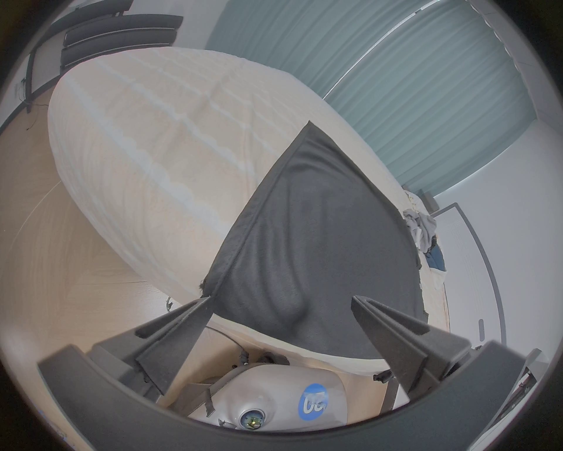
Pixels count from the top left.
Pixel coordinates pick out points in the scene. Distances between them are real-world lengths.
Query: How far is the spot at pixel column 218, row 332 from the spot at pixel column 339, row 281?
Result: Estimated: 0.446 meters.
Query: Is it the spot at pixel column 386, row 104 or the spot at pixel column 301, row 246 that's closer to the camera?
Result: That's the spot at pixel column 301, row 246.
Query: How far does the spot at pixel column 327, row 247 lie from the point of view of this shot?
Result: The spot at pixel column 327, row 247 sits about 0.184 meters away.
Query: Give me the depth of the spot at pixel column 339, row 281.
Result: It's roughly 0.178 meters from the lens.
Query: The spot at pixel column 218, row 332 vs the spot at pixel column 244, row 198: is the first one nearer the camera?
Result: no
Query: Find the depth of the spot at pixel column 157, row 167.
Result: That's 0.112 meters.
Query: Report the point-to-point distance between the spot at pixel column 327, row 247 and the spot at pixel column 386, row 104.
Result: Roughly 1.792 meters in a straight line.
